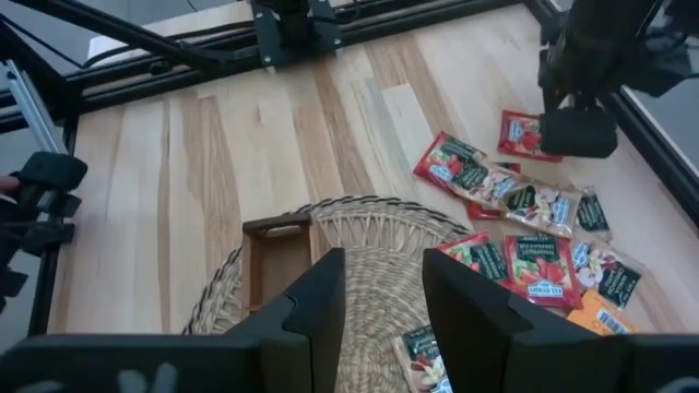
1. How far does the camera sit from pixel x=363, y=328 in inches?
14.2 inches
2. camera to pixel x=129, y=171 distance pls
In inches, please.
19.2 inches
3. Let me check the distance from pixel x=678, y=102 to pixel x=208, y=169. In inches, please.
24.3 inches
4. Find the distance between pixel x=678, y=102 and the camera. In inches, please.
17.6 inches
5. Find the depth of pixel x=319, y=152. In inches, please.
18.5 inches
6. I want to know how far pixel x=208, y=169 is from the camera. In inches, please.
18.7 inches
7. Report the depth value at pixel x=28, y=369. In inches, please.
1.4 inches
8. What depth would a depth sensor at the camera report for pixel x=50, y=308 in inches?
16.0 inches
